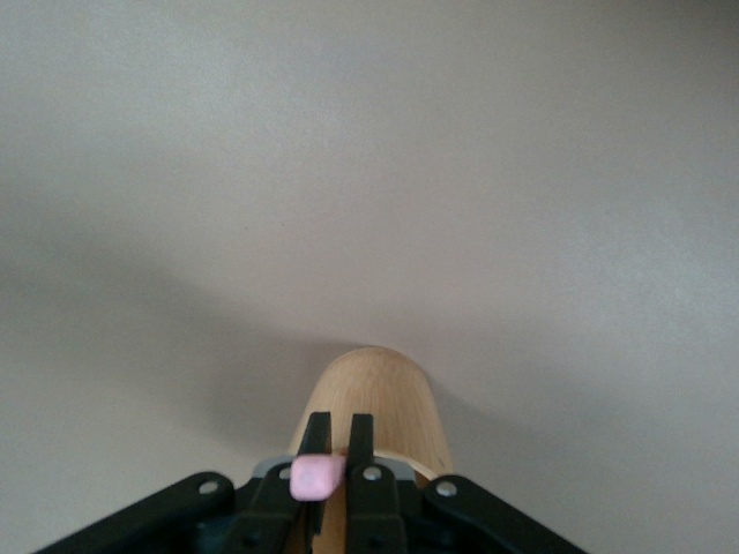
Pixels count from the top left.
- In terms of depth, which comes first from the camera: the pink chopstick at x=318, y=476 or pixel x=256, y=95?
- The pink chopstick at x=318, y=476.
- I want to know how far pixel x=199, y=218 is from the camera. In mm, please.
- 278 millimetres.
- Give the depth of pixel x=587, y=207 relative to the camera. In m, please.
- 0.270 metres.
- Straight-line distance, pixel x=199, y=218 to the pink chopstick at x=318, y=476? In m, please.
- 0.210 metres.
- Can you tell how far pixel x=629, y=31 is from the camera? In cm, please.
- 25.3 centimetres.
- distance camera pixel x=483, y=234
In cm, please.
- 27.5 centimetres.
